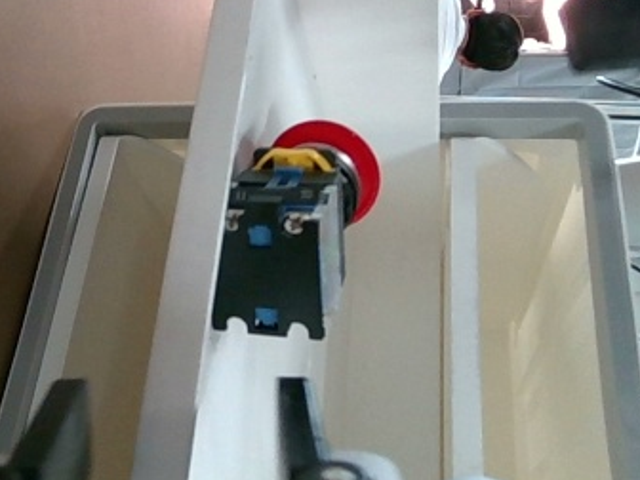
L/R of the red-capped button located at (x=294, y=225) w.r.t. gripper: right
camera depth of the red-capped button located at (x=294, y=225): 19.0 cm
fingers-to-red-capped button located at (x=294, y=225) vertical offset, gripper frame: up by 3.8 cm
